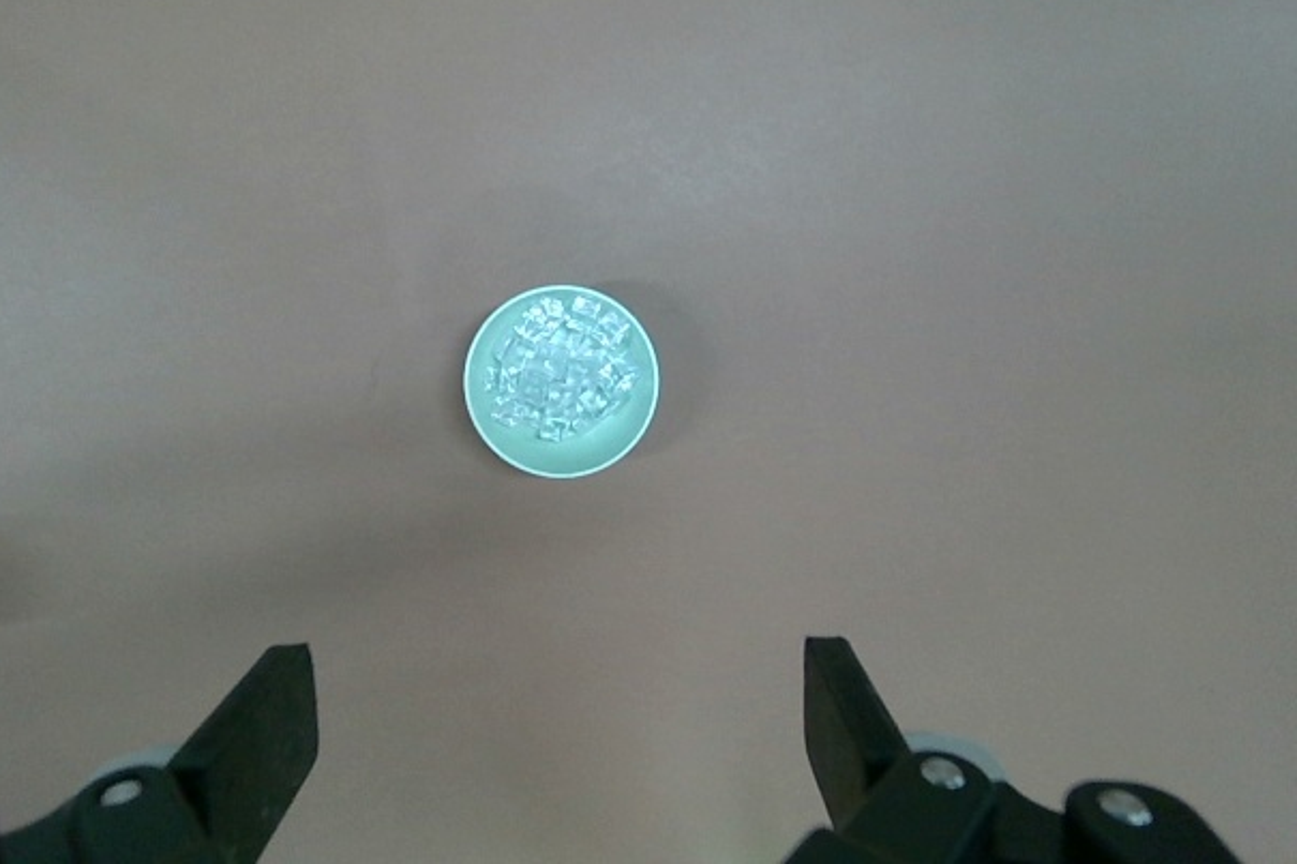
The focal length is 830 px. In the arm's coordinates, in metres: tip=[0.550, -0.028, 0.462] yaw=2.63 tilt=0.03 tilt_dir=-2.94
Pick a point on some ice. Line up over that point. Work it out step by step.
Ice: pixel (562, 378)
Going straight down, the gripper lands at: (579, 378)
Gap right in the picture ~ -0.012 m
Gap up in the picture ~ 0.000 m
Picture right, in the arm's axes = (cos(yaw), sin(yaw)) = (cos(2.63), sin(2.63)) = (-0.872, 0.490)
Picture up, in the arm's axes = (-sin(yaw), cos(yaw)) = (-0.490, -0.872)
Move = gap right * picture right + gap up * picture up = -0.012 * (-0.872, 0.490) + 0.000 * (-0.490, -0.872) = (0.010, -0.006) m
Goal = tip + move = (0.550, -0.028) + (0.010, -0.006) = (0.560, -0.034) m
Length of the move = sqrt(0.010**2 + (-0.006)**2) = 0.012 m
Lined up before the move (within 0.02 m)? 0.012 < 0.02, so yes
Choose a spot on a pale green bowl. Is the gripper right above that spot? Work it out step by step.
Pale green bowl: pixel (487, 434)
Going straight down, the gripper lands at: (579, 378)
Gap right in the picture ~ -0.065 m
Gap up in the picture ~ -0.036 m
Picture right, in the arm's axes = (cos(yaw), sin(yaw)) = (cos(2.63), sin(2.63)) = (-0.872, 0.490)
Picture up, in the arm's axes = (-sin(yaw), cos(yaw)) = (-0.490, -0.872)
Move = gap right * picture right + gap up * picture up = -0.065 * (-0.872, 0.490) + (-0.036) * (-0.490, -0.872) = (0.074, 0.000) m
Goal = tip + move = (0.550, -0.028) + (0.074, 0.000) = (0.624, -0.028) m
Length of the move = sqrt(0.074**2 + 0.000**2) = 0.074 m
Lined up (within 0.02 m)? 0.074 >= 0.02, so no
